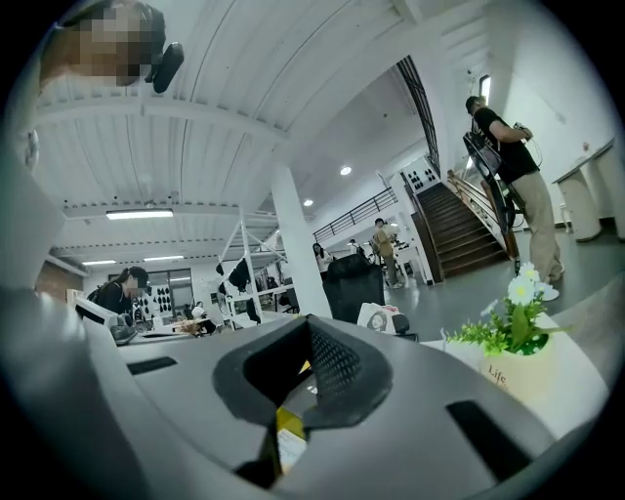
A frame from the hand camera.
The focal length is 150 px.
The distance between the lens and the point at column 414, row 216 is 228 centimetres.
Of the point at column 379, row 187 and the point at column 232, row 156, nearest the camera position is the point at column 232, row 156.
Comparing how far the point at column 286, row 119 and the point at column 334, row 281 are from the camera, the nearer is the point at column 334, row 281.
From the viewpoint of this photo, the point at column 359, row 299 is 110 centimetres away.
